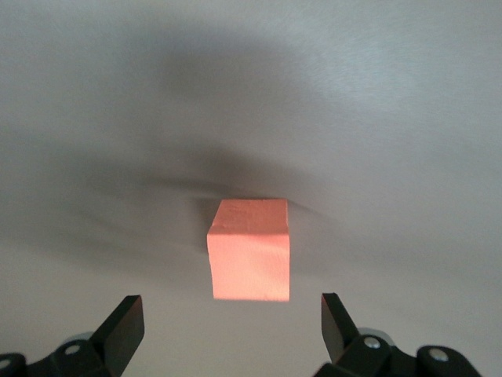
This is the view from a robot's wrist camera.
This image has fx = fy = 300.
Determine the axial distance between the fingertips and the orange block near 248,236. 4.9 centimetres
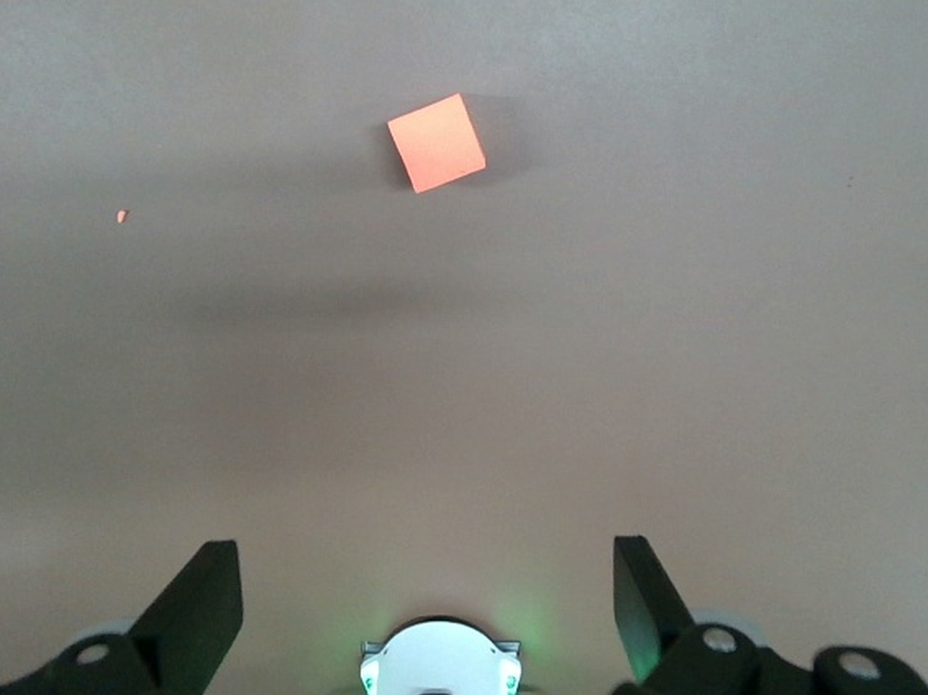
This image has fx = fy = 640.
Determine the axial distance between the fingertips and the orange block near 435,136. 36.0 centimetres
